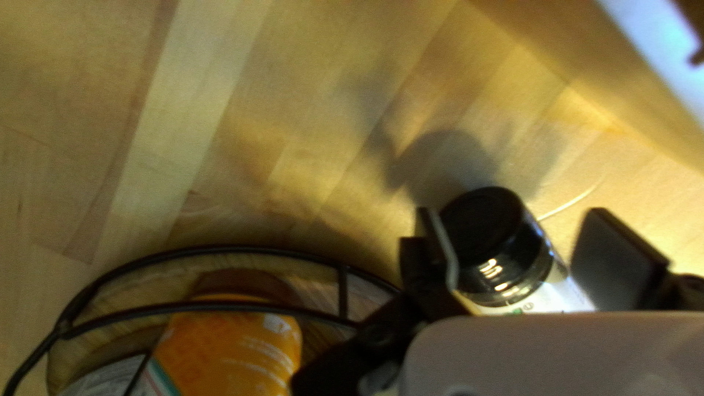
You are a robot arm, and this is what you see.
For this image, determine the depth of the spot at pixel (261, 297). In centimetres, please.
Roughly 15.3cm.

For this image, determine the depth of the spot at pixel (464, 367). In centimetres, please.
Roughly 7.1cm.

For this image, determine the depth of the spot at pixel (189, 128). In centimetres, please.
Roughly 16.0cm.

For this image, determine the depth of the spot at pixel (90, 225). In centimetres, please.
Roughly 18.3cm.

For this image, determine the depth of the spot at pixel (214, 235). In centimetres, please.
Roughly 18.7cm.

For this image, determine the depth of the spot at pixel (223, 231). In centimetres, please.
Roughly 18.6cm.

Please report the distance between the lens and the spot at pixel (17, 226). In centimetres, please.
Roughly 18.2cm from the viewpoint.

